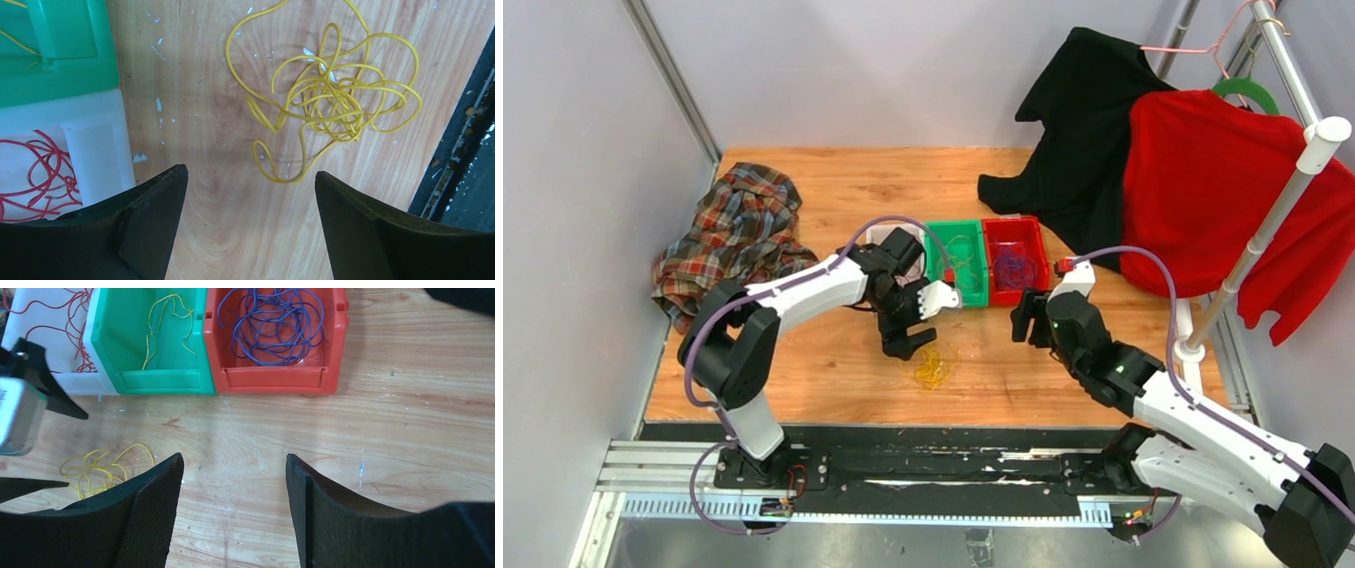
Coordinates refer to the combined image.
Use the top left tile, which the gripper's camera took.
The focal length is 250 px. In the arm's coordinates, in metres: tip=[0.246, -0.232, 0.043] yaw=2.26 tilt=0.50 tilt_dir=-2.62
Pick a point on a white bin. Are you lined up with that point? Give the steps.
White bin: pixel (94, 147)
Where the gripper would land: (247, 150)
Gap right in the image ≈ -0.080 m
Gap up in the image ≈ 0.023 m
Image right, in the arm's axes = (cos(yaw), sin(yaw)) = (cos(2.26), sin(2.26)) = (-0.636, 0.772)
Image up, in the arm's axes = (-sin(yaw), cos(yaw)) = (-0.772, -0.636)
Move = gap right * image right + gap up * image up = -0.080 * (-0.636, 0.772) + 0.023 * (-0.772, -0.636) = (0.033, -0.076) m
Goal = tip + move = (0.246, -0.232) + (0.033, -0.076) = (0.279, -0.308) m
Length of the move = sqrt(0.033^2 + (-0.076)^2) = 0.083 m
Lined up (within 0.02 m)? 0.083 >= 0.02, so no
